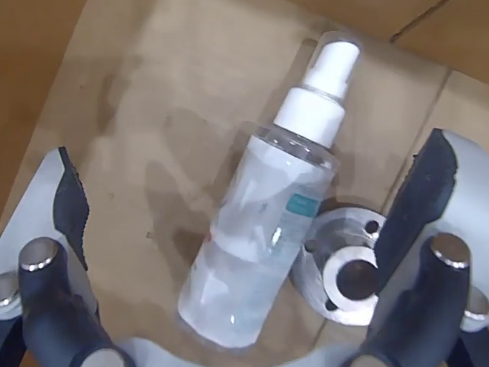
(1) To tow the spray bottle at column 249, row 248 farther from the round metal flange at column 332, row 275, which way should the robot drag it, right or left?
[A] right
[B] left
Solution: B
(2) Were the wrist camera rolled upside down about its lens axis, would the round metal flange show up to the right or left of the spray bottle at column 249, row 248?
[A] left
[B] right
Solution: A
